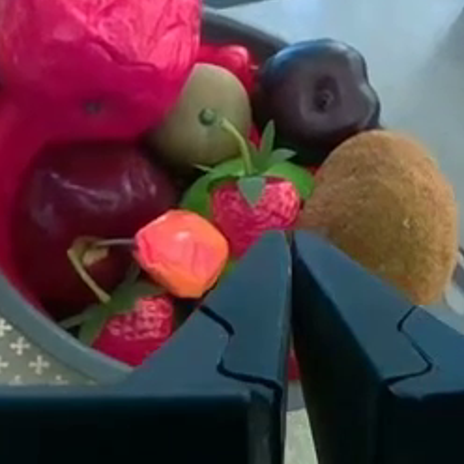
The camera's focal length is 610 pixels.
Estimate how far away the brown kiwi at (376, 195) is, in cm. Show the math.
Actual span ≈ 5.5 cm
Endpoints: (325, 162), (457, 248)
Span in the image = √((457 − 325)² + (248 − 162)²) = 158 px
Depth = focal length × actual span ÷ span in the image = 610 × 5.5 ÷ 158 = 21.2 cm
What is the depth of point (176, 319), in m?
0.216
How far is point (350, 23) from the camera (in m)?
2.556
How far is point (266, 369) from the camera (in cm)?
6.1
